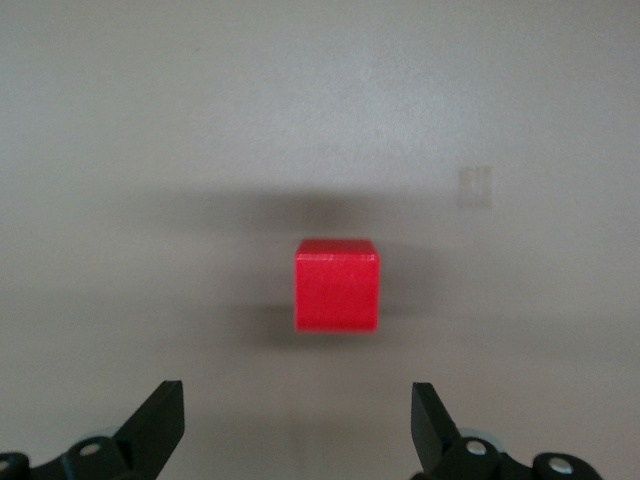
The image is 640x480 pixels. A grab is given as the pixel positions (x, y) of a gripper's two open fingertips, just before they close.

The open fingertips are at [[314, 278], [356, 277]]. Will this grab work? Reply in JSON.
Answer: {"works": false, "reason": "too_narrow"}

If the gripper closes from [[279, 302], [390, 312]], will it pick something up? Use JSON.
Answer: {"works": true}

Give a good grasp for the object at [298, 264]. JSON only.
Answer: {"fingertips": [[280, 278], [390, 278]]}

